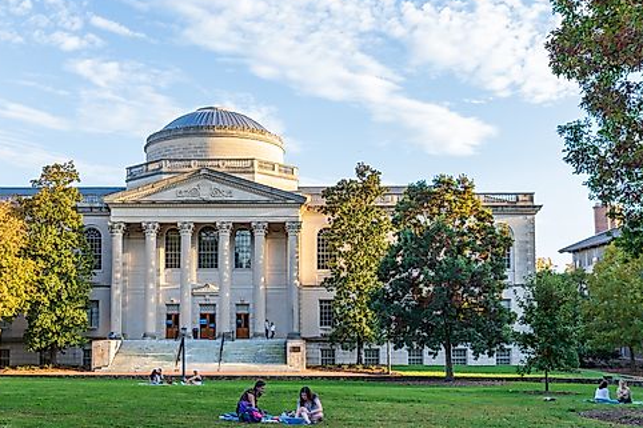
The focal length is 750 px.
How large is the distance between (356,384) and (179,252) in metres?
25.0

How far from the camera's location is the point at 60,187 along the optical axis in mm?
47552

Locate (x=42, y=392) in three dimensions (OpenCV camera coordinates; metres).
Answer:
(-8.84, 5.64, 22.85)

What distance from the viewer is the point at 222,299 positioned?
166 feet

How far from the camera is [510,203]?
5680cm

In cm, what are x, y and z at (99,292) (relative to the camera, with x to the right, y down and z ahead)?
(-1608, 568, 5308)

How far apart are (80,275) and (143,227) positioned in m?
5.64

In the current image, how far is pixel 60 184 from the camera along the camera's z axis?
4775 centimetres

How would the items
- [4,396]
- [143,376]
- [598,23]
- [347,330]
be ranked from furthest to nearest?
[347,330] → [143,376] → [4,396] → [598,23]

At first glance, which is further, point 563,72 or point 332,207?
point 332,207

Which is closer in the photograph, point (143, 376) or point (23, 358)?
point (143, 376)

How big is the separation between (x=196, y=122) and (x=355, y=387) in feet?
121

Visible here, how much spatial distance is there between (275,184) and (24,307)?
68.4 feet

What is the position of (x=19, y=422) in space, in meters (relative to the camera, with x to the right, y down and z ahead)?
(-6.12, 4.20, 14.55)

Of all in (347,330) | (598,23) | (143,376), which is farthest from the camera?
(347,330)

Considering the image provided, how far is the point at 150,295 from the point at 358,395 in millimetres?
29061

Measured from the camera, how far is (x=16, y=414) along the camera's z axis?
52.7ft

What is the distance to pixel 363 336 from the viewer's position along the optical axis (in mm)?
44603

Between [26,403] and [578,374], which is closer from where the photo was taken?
[26,403]

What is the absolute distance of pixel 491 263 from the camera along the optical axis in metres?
35.1

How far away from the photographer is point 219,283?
51.6 meters

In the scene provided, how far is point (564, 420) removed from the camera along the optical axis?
16537mm

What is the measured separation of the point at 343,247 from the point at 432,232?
1250 cm
